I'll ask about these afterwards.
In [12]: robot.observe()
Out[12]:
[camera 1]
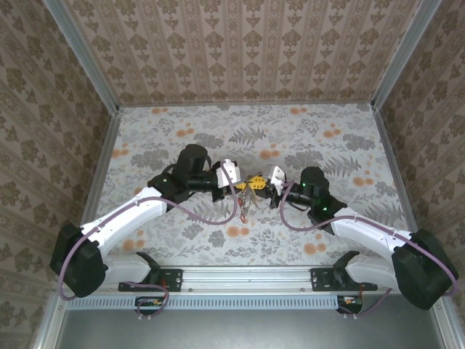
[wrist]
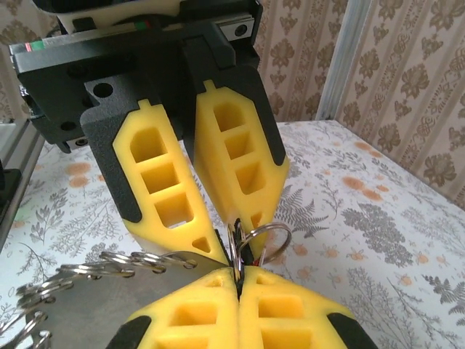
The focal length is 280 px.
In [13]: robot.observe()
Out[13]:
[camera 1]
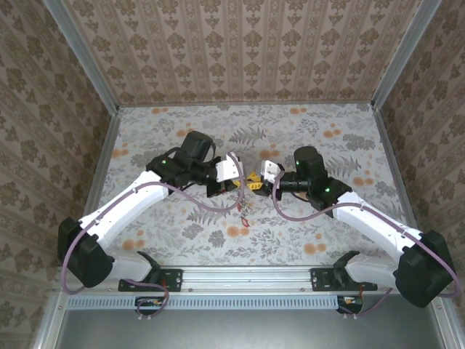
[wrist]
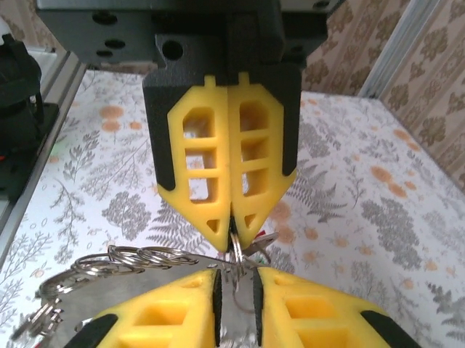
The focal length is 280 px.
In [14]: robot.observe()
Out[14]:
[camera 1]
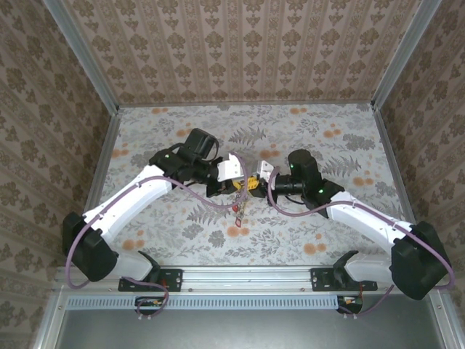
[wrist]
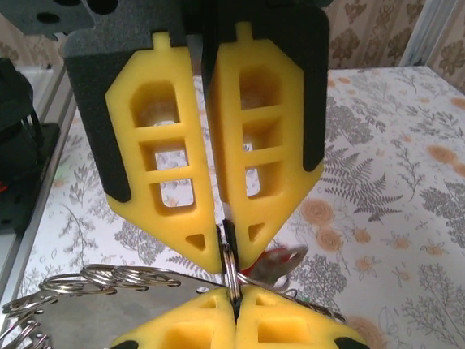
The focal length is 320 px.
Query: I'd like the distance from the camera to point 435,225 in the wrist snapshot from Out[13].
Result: It's 45.1 centimeters away.
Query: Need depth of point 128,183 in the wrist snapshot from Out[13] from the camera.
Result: That's 39.2 centimeters.
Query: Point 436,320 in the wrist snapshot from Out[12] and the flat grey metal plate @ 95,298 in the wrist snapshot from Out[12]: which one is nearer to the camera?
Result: It's the flat grey metal plate @ 95,298 in the wrist snapshot from Out[12].
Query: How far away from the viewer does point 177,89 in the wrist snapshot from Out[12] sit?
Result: I'd say 12.2 centimeters.
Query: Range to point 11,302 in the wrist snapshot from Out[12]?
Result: 28.4 centimeters or so.
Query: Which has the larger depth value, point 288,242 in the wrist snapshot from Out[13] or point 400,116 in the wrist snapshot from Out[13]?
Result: Point 400,116 in the wrist snapshot from Out[13] is the farther one.
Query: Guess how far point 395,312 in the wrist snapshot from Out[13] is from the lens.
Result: The camera is 33.4 centimeters from point 395,312 in the wrist snapshot from Out[13].
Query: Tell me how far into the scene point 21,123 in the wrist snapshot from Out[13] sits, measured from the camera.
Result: Estimated at 35.9 centimeters.
